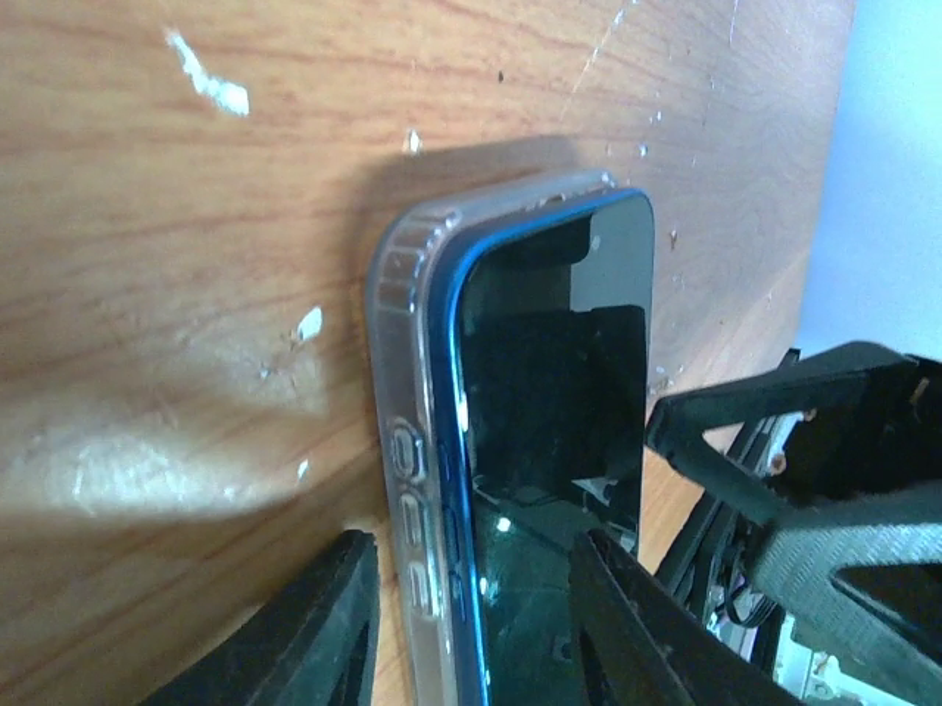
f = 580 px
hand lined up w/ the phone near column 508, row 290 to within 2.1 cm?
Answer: Nope
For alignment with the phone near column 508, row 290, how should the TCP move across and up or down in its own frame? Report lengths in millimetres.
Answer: Move the gripper 5 mm to the right and 44 mm up.
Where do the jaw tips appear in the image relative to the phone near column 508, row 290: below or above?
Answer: In the image, the jaw tips are below the phone near column 508, row 290.
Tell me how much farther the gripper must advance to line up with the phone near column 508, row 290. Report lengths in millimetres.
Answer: 12 mm ahead.
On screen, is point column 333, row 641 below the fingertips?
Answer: Yep.
